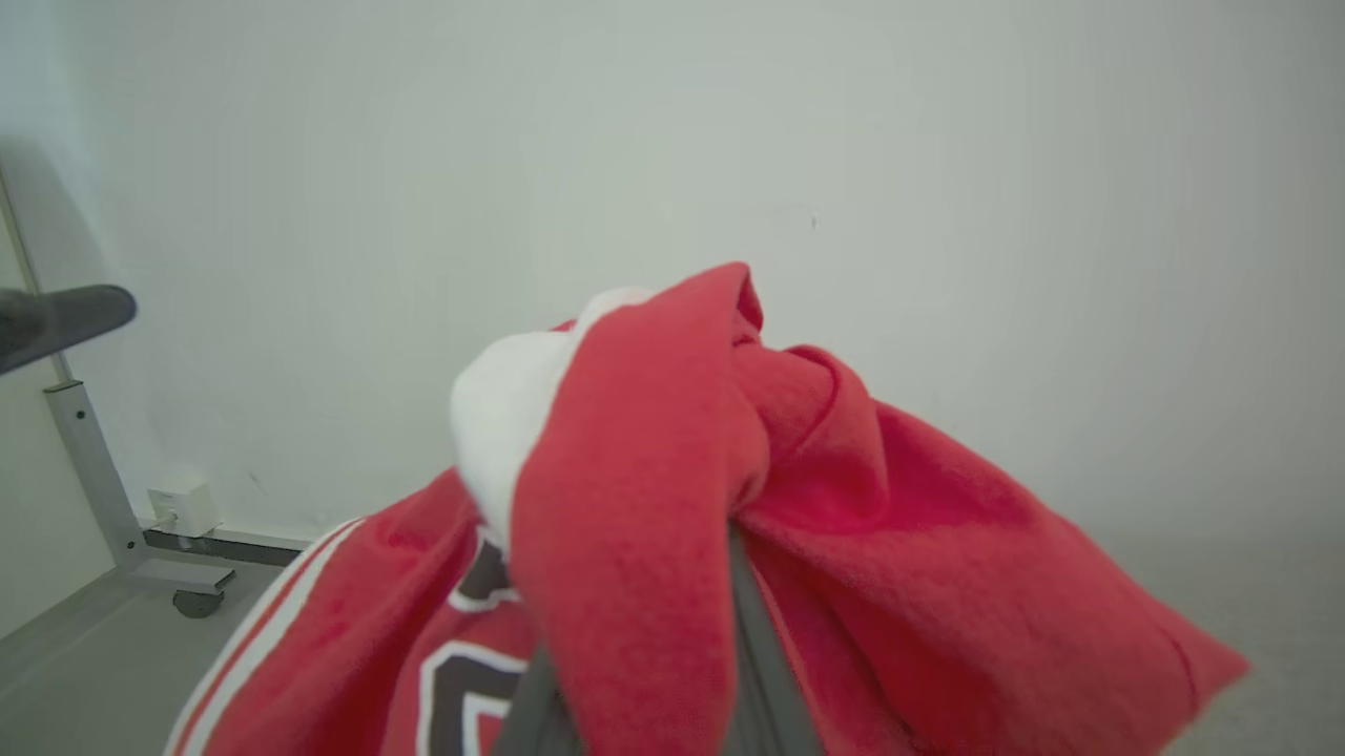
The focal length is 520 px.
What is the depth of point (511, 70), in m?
0.568
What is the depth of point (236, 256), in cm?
70.4
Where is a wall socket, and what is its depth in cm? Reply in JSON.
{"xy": [180, 505], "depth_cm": 83.2}
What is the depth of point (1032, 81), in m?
0.499
